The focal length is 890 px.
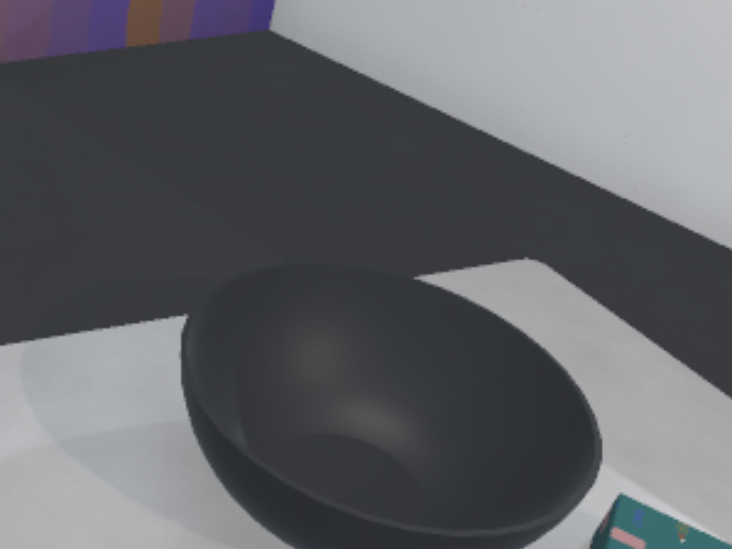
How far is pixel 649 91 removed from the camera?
87.3 cm

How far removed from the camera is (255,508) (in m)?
0.352

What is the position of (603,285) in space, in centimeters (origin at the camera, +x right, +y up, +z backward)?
(17.9, -1.1, -73.1)

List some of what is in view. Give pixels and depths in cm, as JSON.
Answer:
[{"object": "bowl", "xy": [383, 417], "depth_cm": 48.9}]

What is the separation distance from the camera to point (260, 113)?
2.817ft

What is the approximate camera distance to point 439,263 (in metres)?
0.690

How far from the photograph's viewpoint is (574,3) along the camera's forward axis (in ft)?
2.926

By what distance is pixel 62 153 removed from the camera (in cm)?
68.2

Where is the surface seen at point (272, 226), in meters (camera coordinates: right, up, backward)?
(-0.071, 0.035, -0.670)

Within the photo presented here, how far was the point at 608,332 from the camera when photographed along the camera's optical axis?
0.667m

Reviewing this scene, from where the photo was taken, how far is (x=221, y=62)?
95.6cm
